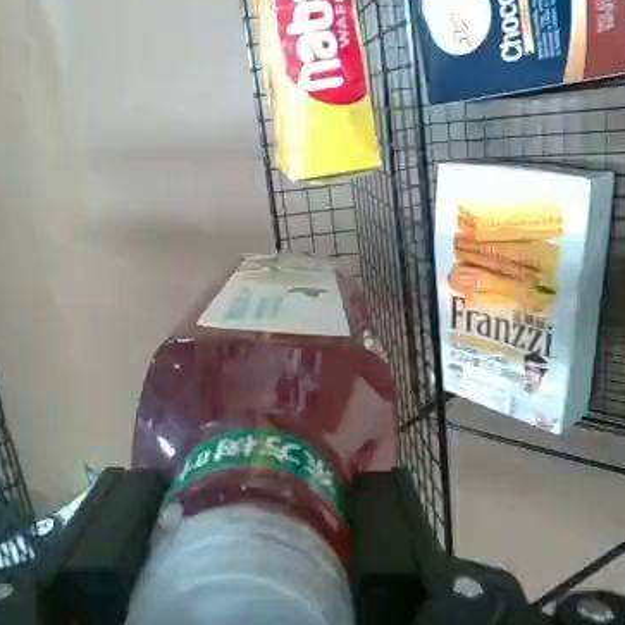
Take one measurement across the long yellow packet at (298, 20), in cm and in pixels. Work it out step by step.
Physical size ≈ 3.7 cm
Edge pixels: (261, 26), (355, 11)
Apparent size = √((355 - 261)² + (26 - 11)²) = 95 px
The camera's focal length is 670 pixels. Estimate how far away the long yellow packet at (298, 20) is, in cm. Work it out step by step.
Depth = focal length · physical size / apparent size = 670 · 3.7 / 95 = 26.1 cm
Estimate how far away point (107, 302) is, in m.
0.892
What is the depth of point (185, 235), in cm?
71.9
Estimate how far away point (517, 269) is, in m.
0.394
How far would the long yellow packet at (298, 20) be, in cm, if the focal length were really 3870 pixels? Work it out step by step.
Depth = focal length · physical size / apparent size = 3870 · 3.7 / 95 = 150.7 cm
